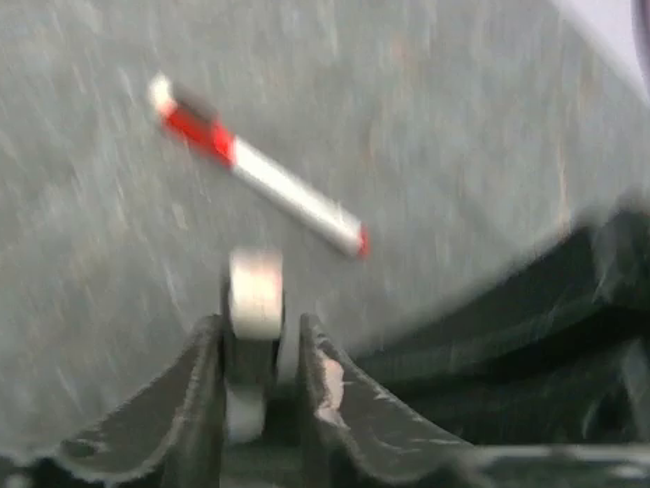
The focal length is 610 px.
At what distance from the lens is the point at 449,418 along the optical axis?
13.8 cm

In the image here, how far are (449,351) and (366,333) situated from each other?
113 mm

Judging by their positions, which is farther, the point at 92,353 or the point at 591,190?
the point at 591,190

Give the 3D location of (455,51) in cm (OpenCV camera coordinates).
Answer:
(8.5, -12.8, 41.3)

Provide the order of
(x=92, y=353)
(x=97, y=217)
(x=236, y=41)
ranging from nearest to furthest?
(x=92, y=353), (x=97, y=217), (x=236, y=41)

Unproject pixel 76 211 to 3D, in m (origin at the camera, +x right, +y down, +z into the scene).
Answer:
(-0.091, -0.012, 0.215)

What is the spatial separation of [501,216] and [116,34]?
8.69 inches

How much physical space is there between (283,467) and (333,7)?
0.287 m

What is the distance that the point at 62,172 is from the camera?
0.219 m

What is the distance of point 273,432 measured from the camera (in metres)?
0.155

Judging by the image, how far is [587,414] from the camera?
0.374ft

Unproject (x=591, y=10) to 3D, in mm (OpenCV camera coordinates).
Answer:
(238, -209, 566)

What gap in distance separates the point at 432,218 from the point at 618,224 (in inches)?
7.32

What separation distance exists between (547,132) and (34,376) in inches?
14.05

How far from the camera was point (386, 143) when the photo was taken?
32.6 centimetres

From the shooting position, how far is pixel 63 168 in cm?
22.1

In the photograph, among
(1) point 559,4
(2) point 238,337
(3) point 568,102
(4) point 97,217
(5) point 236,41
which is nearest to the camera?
(2) point 238,337

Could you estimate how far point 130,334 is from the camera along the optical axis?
0.665 feet

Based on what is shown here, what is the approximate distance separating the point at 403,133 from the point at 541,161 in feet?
0.365

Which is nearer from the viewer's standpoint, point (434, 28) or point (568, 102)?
point (434, 28)

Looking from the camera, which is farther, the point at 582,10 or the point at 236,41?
the point at 582,10

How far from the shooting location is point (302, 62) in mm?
324

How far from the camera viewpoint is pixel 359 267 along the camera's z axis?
0.892ft
